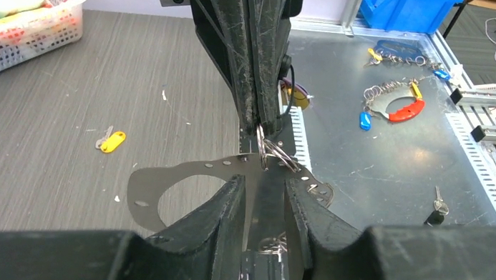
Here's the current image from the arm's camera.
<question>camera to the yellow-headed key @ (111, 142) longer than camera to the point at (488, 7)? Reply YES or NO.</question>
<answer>NO.</answer>
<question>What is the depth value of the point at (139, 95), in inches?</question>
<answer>25 in.</answer>
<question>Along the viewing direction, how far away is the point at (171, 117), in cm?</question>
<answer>60 cm.</answer>
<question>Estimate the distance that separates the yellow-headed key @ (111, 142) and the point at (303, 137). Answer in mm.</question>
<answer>349 mm.</answer>
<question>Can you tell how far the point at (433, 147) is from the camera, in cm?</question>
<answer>61 cm.</answer>
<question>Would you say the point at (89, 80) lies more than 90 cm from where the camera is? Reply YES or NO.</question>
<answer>NO.</answer>
